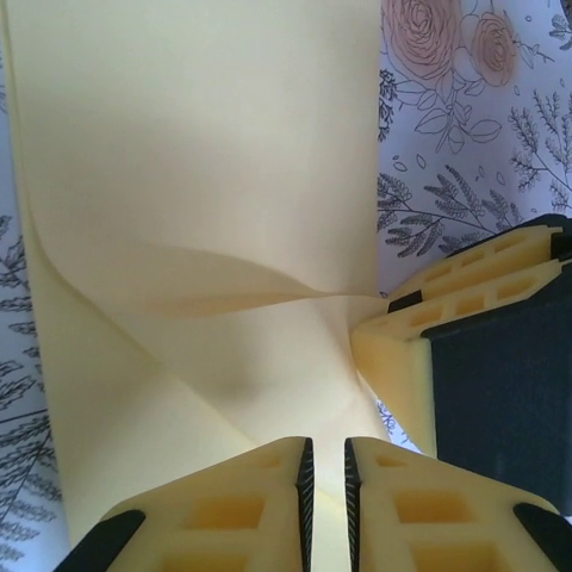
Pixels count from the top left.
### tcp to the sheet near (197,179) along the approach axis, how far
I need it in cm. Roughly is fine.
~4 centimetres

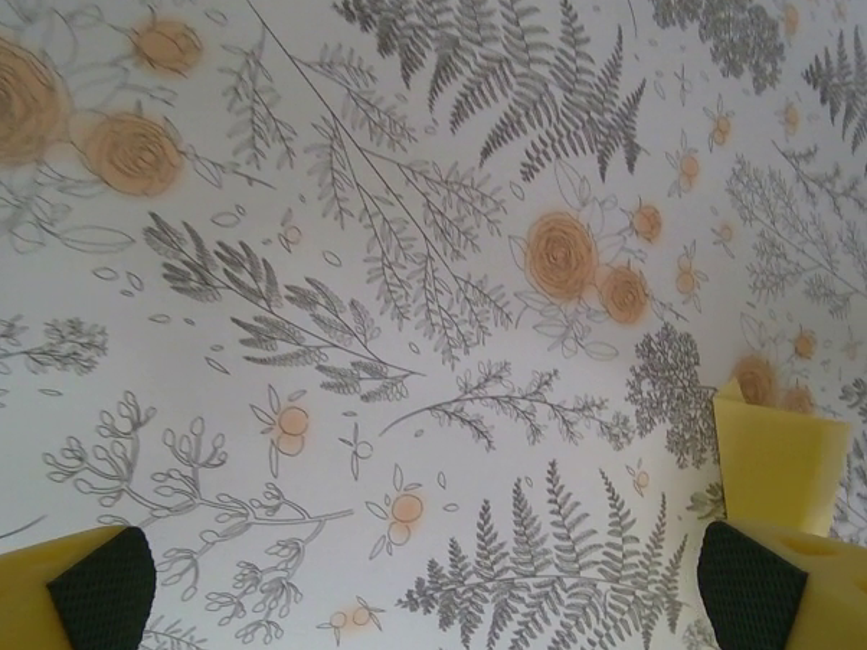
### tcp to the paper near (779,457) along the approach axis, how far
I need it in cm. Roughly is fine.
~16 centimetres

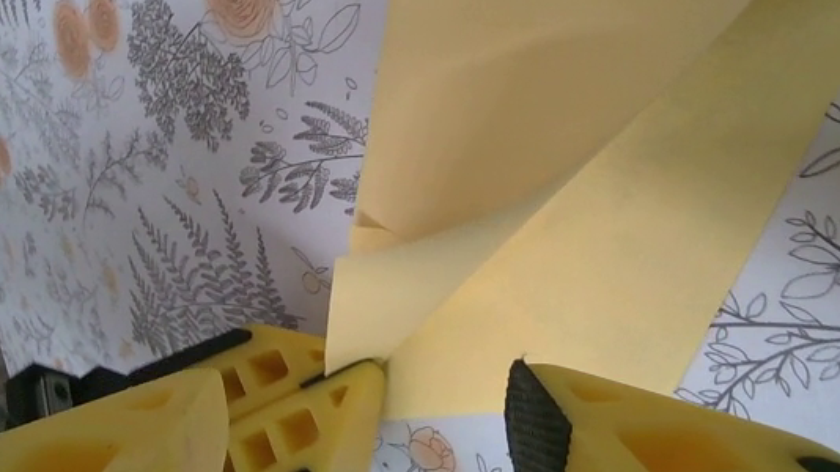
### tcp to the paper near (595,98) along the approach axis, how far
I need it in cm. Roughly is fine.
~5 centimetres

